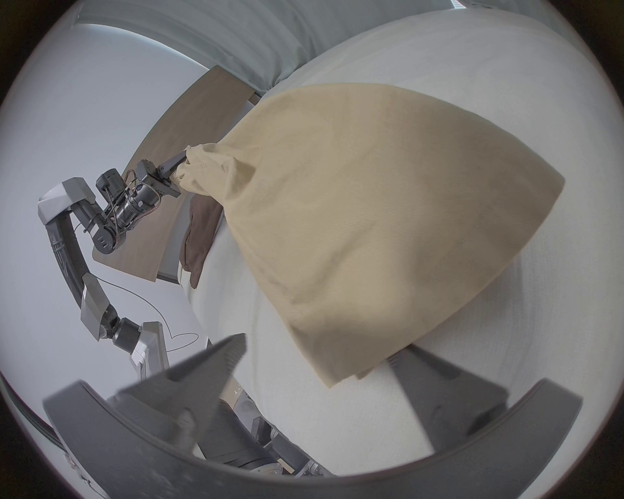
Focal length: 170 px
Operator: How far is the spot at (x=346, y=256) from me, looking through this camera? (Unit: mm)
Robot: 94mm.
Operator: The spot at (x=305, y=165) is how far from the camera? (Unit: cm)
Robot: 11.6cm.
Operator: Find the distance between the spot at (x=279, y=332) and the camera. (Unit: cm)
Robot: 17.7cm.
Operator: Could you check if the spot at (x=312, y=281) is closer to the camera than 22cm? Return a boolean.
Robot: True
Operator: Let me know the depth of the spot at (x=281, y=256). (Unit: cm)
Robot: 11.3cm.
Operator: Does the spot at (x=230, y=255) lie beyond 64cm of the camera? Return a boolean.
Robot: False
